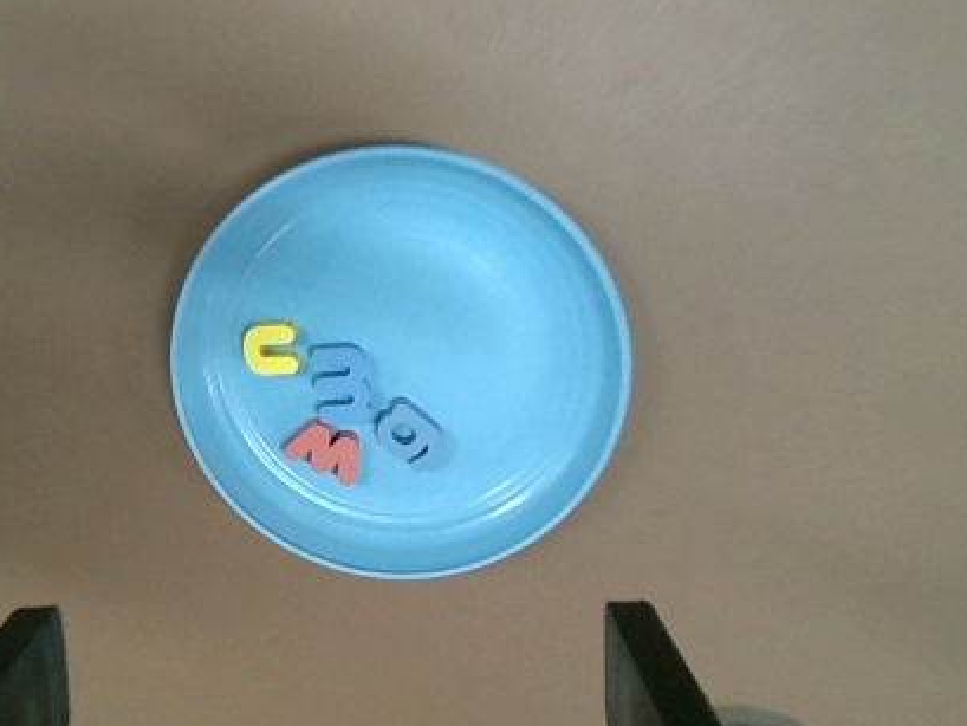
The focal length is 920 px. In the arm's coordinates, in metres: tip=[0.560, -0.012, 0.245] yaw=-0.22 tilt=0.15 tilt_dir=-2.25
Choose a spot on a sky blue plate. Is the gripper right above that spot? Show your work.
Sky blue plate: at (422, 256)
Spot straight below the gripper: (405, 278)
Gap right in the picture ≈ 0.007 m
Gap up in the picture ≈ 0.010 m
Picture right, in the arm's axes = (cos(yaw), sin(yaw)) = (cos(-0.22), sin(-0.22)) = (0.976, -0.218)
Picture up, in the arm's axes = (-sin(yaw), cos(yaw)) = (0.218, 0.976)
Move = gap right * picture right + gap up * picture up = 0.007 * (0.976, -0.218) + 0.010 * (0.218, 0.976) = (0.009, 0.008) m
Target = tip + move = (0.560, -0.012) + (0.009, 0.008) = (0.569, -0.004) m
Distance to move = sqrt(0.009^2 + 0.008^2) = 0.012 m
Lined up (within 0.02 m)? 0.012 < 0.02, so yes
